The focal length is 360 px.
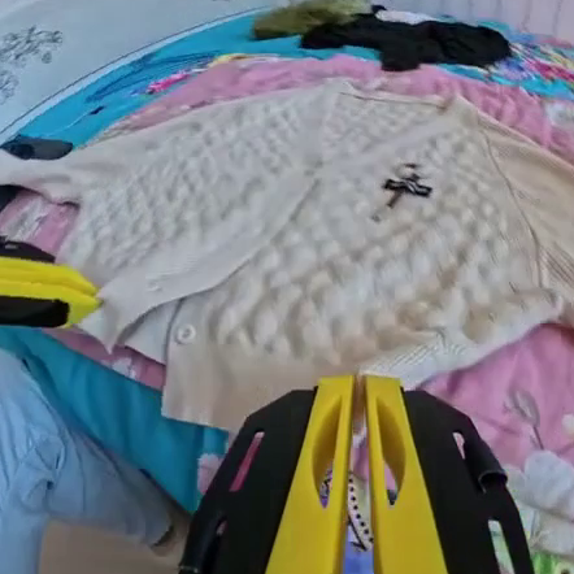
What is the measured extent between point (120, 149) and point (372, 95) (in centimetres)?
45.1

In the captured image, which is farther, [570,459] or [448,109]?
[448,109]

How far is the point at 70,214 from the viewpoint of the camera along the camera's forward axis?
1.648 feet

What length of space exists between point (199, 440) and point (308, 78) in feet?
2.42

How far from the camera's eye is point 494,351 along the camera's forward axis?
243mm

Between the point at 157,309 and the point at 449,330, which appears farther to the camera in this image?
the point at 157,309

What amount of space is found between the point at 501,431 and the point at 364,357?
4.42 inches

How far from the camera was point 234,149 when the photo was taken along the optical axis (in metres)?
0.51

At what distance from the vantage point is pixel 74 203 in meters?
0.52

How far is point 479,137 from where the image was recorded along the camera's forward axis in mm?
498

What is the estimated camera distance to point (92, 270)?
389 millimetres

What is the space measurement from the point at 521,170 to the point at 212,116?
501 millimetres

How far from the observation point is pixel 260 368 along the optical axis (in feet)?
0.88

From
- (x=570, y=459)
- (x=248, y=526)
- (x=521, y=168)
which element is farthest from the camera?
(x=521, y=168)

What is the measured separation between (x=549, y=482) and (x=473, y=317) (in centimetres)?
13.6

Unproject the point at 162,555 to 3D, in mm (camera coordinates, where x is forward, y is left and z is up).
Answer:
(647, 308, -565)

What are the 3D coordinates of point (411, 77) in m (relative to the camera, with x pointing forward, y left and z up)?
(0.681, -0.230, 0.446)

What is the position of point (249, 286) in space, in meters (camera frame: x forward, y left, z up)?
(0.323, 0.033, 0.001)

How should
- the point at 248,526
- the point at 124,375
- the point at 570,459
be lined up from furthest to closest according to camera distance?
the point at 124,375, the point at 570,459, the point at 248,526

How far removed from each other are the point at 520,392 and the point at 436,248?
0.502ft

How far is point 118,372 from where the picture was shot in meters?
0.33

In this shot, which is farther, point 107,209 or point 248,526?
point 107,209

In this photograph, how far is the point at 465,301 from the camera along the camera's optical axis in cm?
26.9
